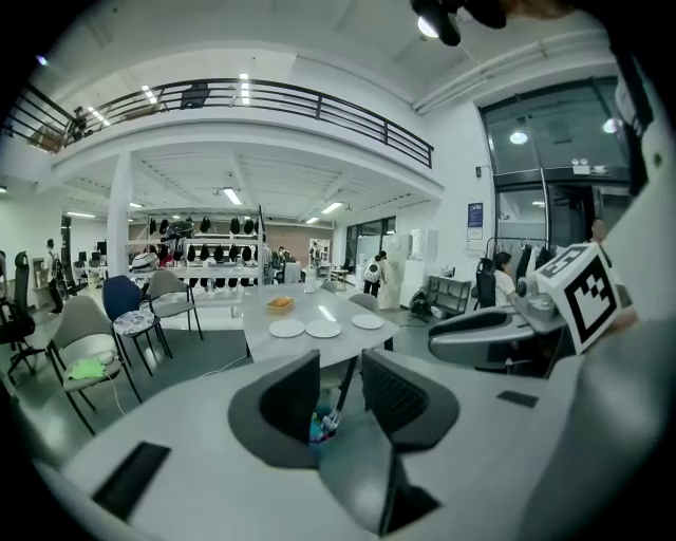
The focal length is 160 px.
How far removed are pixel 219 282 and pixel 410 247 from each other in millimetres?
3644

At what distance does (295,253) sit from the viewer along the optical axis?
18.599 feet

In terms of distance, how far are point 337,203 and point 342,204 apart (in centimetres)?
21.1

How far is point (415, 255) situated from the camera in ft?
10.238

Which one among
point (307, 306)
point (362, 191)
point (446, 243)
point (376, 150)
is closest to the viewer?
point (307, 306)

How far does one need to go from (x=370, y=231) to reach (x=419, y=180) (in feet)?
9.174

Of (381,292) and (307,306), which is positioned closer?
(307,306)

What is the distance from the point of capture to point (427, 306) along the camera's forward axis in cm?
254.7

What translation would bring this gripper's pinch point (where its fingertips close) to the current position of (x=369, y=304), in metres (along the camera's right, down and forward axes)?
(0.191, 0.150, 0.882)

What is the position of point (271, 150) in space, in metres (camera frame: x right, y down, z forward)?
(-0.844, -1.575, 1.663)

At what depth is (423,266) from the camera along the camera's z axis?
111.86 inches

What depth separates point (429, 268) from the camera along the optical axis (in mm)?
2913

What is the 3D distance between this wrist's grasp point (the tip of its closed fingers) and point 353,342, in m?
0.511

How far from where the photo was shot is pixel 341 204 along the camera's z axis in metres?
3.788

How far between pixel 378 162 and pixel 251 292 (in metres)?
2.512

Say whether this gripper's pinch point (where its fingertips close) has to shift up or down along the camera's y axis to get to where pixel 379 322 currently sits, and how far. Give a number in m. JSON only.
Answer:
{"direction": "down", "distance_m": 0.188}

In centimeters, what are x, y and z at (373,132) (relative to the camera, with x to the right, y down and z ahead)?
(63.2, -250.2, 225.7)

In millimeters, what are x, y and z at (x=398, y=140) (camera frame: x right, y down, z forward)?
(1190, -2606, 2468)

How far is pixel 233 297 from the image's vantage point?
1.970 metres

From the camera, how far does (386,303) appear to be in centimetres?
381.1

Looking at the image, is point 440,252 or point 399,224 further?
point 399,224

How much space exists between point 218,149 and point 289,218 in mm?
3951

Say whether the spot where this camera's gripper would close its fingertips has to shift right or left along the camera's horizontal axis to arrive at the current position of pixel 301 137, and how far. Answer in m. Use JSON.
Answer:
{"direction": "left", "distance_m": 0.476}

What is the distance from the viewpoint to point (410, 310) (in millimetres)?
2706

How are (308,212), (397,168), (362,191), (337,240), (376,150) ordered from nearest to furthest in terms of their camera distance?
(376,150)
(397,168)
(362,191)
(308,212)
(337,240)

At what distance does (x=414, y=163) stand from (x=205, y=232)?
361.0cm
